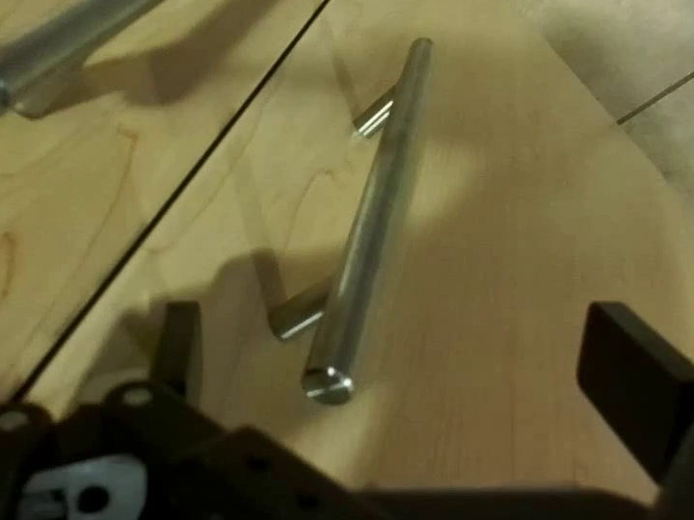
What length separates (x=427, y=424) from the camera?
223 millimetres

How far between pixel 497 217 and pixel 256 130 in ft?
0.524

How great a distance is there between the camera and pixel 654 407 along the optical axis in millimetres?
140

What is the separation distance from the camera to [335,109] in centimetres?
29.0

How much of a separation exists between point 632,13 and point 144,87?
671 mm

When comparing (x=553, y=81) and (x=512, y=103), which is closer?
(x=512, y=103)

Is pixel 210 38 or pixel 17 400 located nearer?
pixel 17 400

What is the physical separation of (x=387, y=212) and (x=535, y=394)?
0.127 meters

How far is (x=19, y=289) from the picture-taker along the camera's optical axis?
140 mm

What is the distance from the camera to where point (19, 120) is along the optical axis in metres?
0.163

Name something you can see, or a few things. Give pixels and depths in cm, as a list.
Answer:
- metal bar handle [376,218]: 19.5 cm

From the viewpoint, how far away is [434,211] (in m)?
0.308

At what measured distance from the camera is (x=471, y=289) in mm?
295

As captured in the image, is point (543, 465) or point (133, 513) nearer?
point (133, 513)

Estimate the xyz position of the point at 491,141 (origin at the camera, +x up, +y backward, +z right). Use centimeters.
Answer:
(6.7, -40.9, 7.9)

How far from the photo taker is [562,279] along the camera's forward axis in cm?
37.6

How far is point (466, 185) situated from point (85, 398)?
246mm

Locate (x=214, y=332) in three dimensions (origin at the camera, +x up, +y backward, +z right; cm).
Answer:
(-1.8, -17.5, -3.3)
